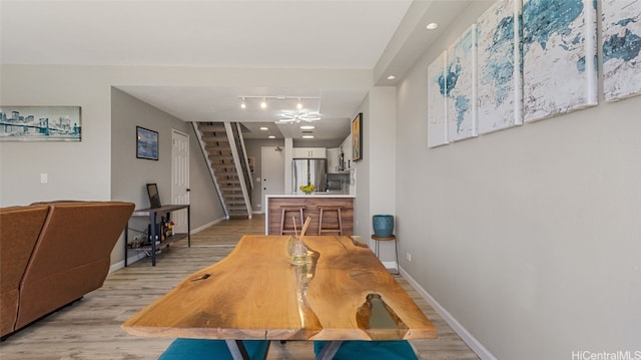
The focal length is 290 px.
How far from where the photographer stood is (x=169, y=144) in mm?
5355

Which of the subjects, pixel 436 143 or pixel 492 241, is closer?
pixel 492 241

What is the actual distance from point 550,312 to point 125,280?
408 centimetres

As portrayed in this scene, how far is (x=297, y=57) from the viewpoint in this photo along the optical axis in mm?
3533

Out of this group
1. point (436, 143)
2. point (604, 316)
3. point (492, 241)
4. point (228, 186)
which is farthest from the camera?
point (228, 186)

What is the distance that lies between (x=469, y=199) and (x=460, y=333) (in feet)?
3.36

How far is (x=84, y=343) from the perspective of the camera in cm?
212

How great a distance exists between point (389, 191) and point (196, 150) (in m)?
4.89

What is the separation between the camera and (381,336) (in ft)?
2.74

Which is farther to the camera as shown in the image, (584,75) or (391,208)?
(391,208)

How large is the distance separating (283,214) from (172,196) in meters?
2.41

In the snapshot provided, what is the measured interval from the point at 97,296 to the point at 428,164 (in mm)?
3636

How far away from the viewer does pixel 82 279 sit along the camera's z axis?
2.61m

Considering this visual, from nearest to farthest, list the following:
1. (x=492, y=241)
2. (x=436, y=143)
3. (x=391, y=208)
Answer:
(x=492, y=241) < (x=436, y=143) < (x=391, y=208)

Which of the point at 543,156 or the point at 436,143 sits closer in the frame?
the point at 543,156

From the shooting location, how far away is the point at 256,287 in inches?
46.8

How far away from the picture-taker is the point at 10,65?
3719mm

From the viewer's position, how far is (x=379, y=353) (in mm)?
1159

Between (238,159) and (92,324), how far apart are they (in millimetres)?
5371

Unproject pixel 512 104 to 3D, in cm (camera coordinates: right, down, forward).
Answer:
(105, -41, 157)

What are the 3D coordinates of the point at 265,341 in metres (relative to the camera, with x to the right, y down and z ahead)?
(-0.26, 0.78, 1.38)

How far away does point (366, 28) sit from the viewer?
9.24 ft

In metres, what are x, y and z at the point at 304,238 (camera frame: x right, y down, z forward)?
(-0.12, 0.43, 2.13)
